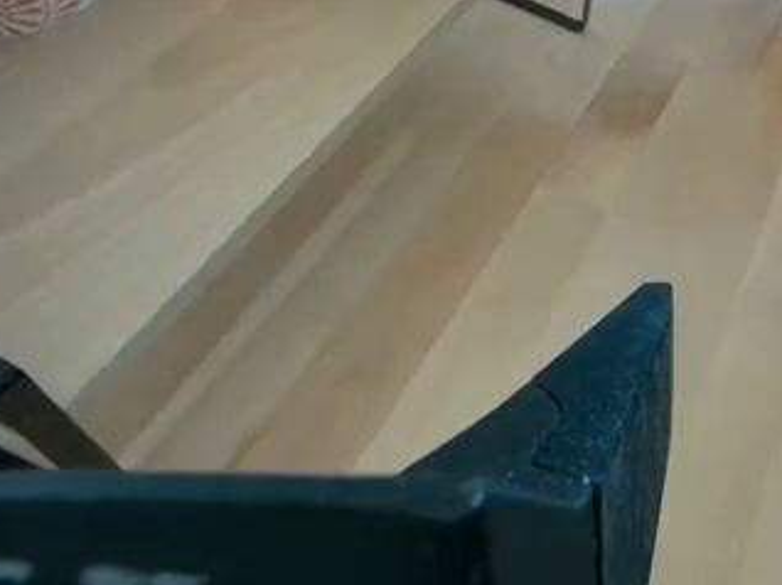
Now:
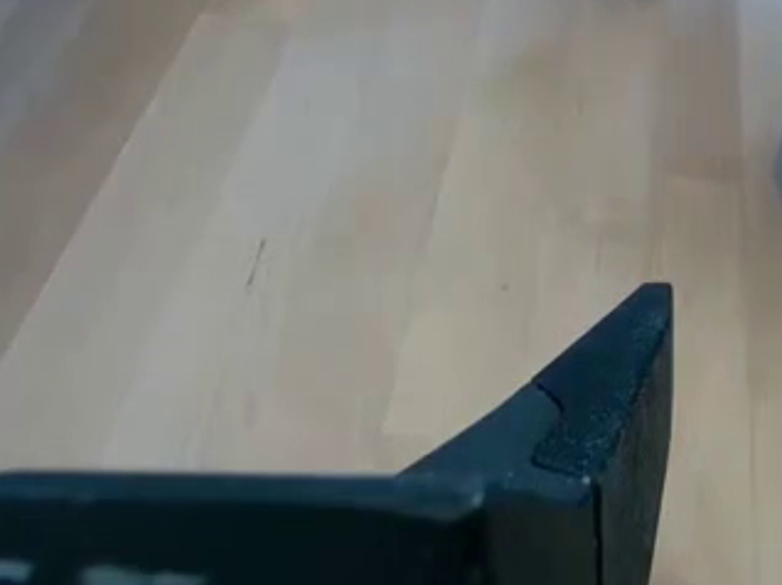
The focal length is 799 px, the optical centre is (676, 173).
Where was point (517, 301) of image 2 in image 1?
[739, 528]
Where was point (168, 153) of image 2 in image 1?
[499, 305]
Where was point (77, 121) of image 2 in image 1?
[440, 257]
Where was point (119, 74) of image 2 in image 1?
[475, 223]
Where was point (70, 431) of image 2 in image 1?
hidden
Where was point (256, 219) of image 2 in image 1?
hidden
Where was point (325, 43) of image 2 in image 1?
[629, 235]
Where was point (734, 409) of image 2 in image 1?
out of view
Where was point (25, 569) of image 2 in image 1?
on the gripper
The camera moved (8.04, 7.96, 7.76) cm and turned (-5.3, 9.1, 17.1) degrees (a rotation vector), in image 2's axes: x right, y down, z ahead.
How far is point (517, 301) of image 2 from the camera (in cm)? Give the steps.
In image 1: (739, 528)
Lens distortion: small
Without the rotation = (739, 528) rotated by (5.3, -9.1, -17.1) degrees = (700, 427)
Disparity in x = 700 − 517 = 183 px
Pixels from centre = 700 − 676 = 24 px
Depth = (focal length × move right − pixels from centre × move ahead) / disparity = (799 × 8.04 − 24 × 7.76) / 183 = (6423.96 − 186.24) / 183 = 6237.72 / 183 = 34.1 cm
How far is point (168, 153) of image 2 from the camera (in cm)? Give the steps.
In image 1: (499, 305)
Lens distortion: small
Without the rotation = (499, 305) rotated by (5.3, -9.1, -17.1) degrees = (403, 302)
Disparity in x = 403 − 168 = 235 px
Pixels from centre = 403 − 676 = -273 px
Depth = (focal length × move right − pixels from centre × move ahead) / disparity = (799 × 8.04 − (-273) × 7.76) / 235 = (6423.96 − (-2118.48)) / 235 = 8542.44 / 235 = 36.4 cm
